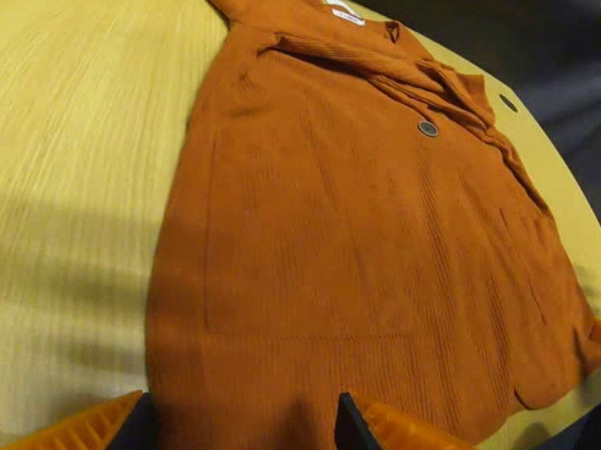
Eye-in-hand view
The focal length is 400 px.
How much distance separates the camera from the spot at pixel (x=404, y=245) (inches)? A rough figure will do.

9 in

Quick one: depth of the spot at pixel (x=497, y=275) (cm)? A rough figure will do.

28 cm

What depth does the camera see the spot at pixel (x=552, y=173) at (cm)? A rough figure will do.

59 cm

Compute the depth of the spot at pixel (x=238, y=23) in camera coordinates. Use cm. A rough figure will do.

31 cm

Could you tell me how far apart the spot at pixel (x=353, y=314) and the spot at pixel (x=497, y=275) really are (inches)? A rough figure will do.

6 in

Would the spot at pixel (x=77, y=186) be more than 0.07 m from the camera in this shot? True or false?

true

